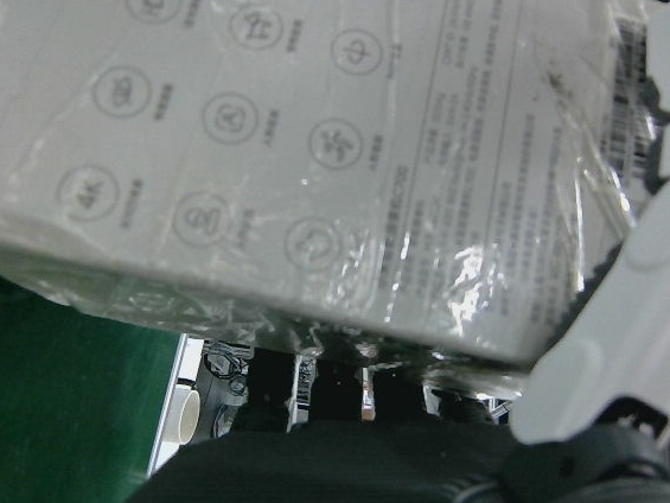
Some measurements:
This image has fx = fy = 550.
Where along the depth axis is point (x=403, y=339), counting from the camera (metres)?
0.084 m
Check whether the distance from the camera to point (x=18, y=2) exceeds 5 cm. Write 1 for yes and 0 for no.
1
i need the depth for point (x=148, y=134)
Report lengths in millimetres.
83 mm
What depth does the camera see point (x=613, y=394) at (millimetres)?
69 mm
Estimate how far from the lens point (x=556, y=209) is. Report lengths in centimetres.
9.0 cm
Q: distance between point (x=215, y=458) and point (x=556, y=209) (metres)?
0.069 m
